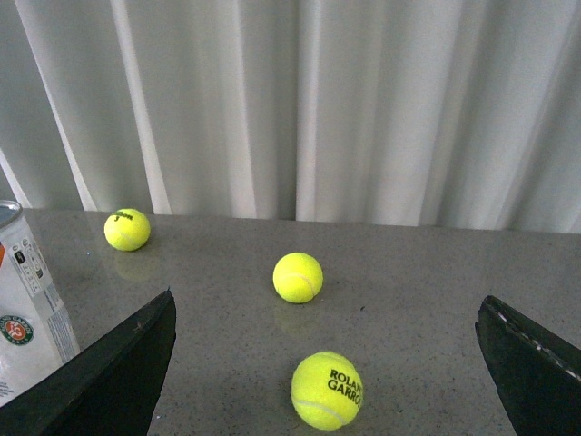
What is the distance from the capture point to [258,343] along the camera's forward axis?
0.435 metres

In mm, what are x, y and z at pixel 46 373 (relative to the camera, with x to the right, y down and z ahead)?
(-208, 129, 305)

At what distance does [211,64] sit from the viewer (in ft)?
1.898

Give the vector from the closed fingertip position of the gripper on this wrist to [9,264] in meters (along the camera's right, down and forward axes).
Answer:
(-0.210, 0.008, 0.156)

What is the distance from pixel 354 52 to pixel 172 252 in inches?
16.81

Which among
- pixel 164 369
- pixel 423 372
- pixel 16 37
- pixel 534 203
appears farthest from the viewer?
pixel 534 203

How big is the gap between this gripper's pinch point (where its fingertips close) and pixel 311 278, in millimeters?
372

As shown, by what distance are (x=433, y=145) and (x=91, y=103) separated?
23.02 inches

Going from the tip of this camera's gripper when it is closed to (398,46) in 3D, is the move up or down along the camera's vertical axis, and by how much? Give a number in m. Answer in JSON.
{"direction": "up", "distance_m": 0.284}

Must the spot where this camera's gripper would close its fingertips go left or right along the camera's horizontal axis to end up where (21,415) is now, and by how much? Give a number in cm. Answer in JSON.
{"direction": "left", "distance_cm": 5.2}

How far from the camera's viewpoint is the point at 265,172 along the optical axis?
0.656 metres

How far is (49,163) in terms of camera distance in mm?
694

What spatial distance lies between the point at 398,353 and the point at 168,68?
1.756 feet

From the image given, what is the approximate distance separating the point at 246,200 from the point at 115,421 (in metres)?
0.621

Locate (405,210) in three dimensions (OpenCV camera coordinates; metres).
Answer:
(0.211, -0.022, 0.667)

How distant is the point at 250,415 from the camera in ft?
1.174

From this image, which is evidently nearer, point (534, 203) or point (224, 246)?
point (224, 246)

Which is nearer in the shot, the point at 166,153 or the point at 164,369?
the point at 164,369

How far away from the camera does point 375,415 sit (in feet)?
1.177

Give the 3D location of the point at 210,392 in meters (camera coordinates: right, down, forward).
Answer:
(-0.085, 0.180, 0.380)

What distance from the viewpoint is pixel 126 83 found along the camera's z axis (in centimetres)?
59.4

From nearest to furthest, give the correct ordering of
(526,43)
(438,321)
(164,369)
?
1. (164,369)
2. (438,321)
3. (526,43)

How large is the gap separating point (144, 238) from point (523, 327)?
0.592m

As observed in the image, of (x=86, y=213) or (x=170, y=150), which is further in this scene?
(x=86, y=213)

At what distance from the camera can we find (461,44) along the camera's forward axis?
527 millimetres

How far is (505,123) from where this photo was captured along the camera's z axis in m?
0.574

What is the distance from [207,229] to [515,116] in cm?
54.5
